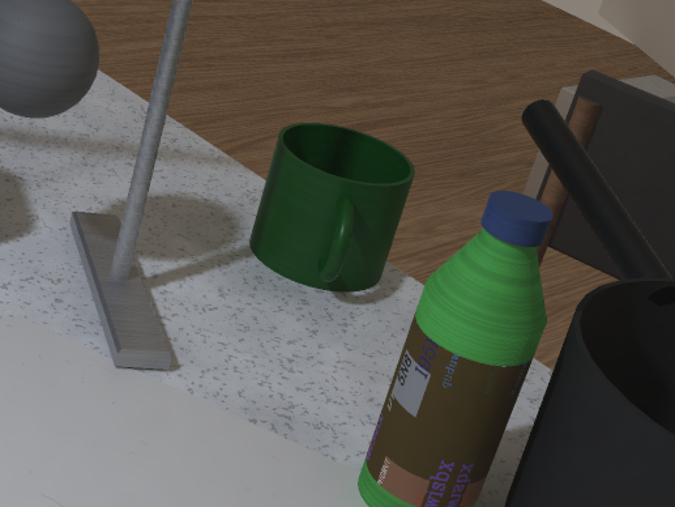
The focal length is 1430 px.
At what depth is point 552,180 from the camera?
5.716ft

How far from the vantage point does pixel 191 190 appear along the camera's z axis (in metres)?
0.98

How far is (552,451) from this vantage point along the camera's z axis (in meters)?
0.68

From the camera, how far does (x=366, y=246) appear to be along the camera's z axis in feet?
2.95

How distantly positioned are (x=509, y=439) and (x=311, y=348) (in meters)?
0.12

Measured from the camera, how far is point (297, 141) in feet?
3.08

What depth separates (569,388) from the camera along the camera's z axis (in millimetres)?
671

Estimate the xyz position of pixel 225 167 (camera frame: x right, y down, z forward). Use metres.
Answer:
(-0.081, -0.062, 1.033)

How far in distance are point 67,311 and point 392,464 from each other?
21.6 centimetres

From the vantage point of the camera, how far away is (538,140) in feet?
2.85

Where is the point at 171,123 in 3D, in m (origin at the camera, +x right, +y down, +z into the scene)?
(-0.125, -0.098, 1.080)

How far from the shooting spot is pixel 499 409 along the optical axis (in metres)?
0.68

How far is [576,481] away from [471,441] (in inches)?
2.04
